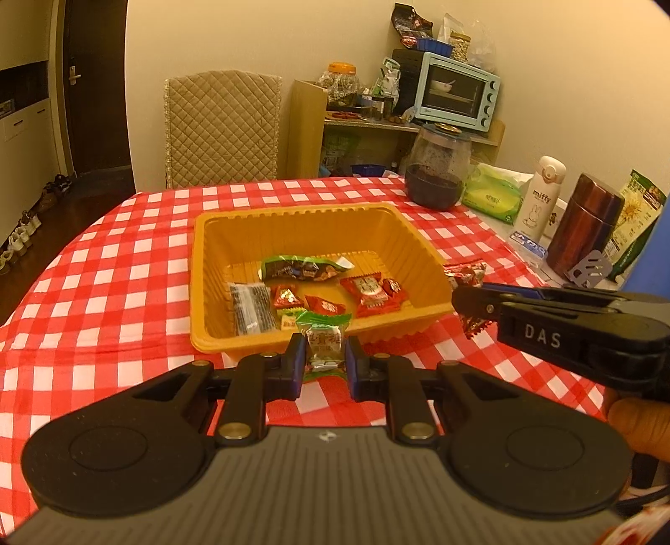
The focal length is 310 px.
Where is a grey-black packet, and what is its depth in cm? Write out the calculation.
Position in the image: (252, 308)
Edges: (234, 310), (269, 304)
Span in the image = √((269 − 234)² + (310 − 304)²) = 36 px
Real span ≈ 3.8 cm
Distance = focal length × real span ÷ span in the image = 310 × 3.8 ÷ 36 = 32.7 cm
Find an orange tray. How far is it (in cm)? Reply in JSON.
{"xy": [218, 235], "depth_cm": 38.5}
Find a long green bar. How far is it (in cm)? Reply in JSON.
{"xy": [300, 268], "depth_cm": 37.8}
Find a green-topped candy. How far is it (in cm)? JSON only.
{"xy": [323, 342], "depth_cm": 15.1}
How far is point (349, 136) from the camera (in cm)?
145.3
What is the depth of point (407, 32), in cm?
112.9
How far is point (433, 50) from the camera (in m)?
1.002
